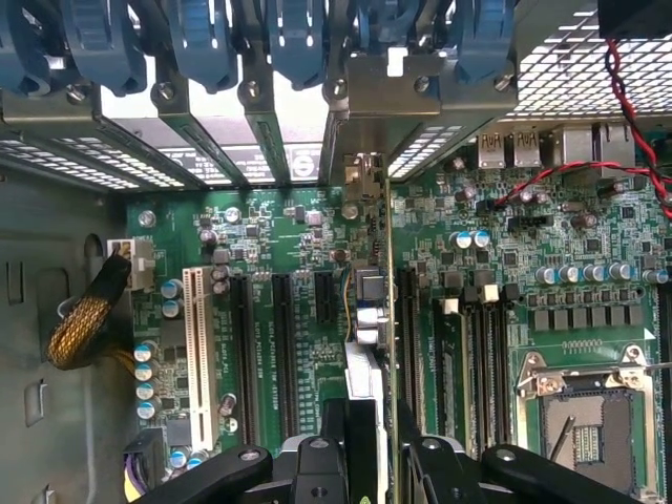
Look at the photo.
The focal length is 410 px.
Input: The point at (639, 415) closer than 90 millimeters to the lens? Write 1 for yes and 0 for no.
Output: 0
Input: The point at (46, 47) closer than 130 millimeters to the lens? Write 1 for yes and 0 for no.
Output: 1
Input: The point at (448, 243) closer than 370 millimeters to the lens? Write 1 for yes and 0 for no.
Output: 1
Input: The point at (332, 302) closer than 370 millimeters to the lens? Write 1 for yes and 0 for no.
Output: 1
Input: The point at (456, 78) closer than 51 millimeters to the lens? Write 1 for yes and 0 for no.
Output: 0
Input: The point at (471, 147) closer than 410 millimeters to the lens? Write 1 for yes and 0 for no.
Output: 1
